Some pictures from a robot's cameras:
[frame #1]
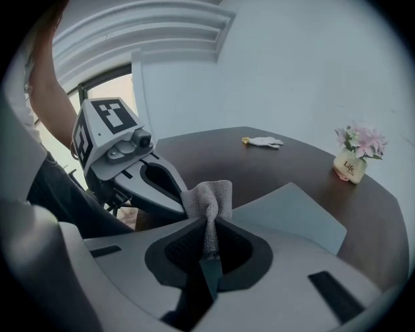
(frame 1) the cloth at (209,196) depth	12.9 cm
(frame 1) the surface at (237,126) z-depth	106.2 cm
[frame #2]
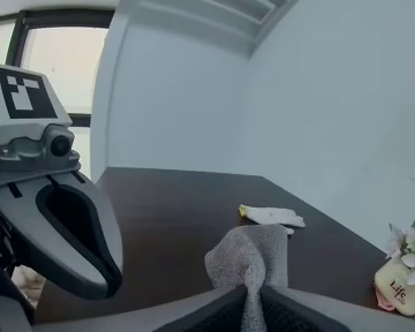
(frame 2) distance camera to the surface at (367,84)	48.1 cm
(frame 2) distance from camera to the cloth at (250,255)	11.2 cm
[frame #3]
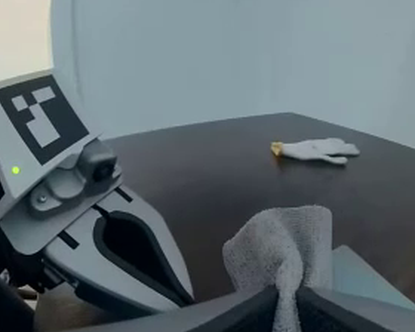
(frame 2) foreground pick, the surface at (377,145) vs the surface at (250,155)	the surface at (377,145)
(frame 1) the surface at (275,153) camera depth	34.9 cm
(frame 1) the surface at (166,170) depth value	15.8 cm
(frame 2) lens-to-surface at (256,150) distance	112.1 cm
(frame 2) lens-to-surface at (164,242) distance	33.5 cm
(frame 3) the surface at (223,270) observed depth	21.9 cm
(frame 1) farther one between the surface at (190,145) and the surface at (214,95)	the surface at (214,95)
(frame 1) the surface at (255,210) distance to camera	14.7 cm
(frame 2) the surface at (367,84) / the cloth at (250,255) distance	77.7 cm
